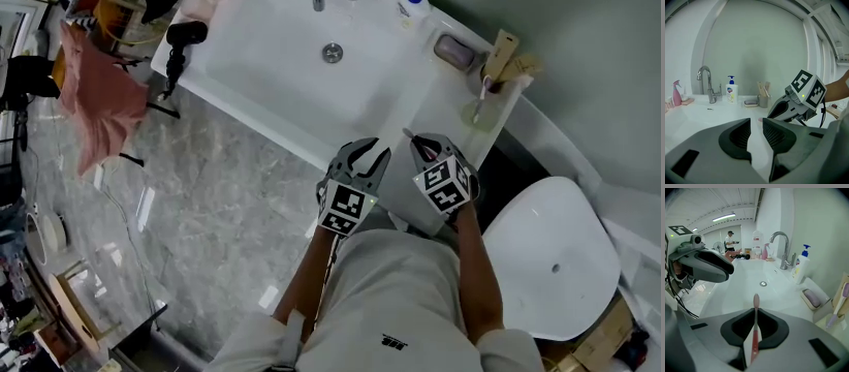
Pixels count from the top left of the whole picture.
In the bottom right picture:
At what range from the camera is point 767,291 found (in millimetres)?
416

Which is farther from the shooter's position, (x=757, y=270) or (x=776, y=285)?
(x=757, y=270)

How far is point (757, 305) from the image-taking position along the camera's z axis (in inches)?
4.40

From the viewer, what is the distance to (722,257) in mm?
113

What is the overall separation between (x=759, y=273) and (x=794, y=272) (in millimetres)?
392

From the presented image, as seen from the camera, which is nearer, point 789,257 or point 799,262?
point 799,262

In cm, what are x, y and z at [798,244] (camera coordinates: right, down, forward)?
(40.7, -35.9, 40.6)

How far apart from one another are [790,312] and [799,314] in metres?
0.038

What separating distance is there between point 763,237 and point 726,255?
1.003 meters

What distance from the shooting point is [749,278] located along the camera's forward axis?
21.31 inches

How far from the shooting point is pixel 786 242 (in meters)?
0.299

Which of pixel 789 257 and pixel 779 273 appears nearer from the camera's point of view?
pixel 779 273

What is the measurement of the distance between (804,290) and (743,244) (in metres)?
4.548

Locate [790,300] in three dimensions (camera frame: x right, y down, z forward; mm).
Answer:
(151, 89, 210)

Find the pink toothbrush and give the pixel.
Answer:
(754, 335)

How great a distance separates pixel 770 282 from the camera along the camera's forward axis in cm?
49.9

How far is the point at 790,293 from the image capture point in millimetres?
236

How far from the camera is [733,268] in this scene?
0.118m

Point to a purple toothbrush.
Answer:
(842, 296)
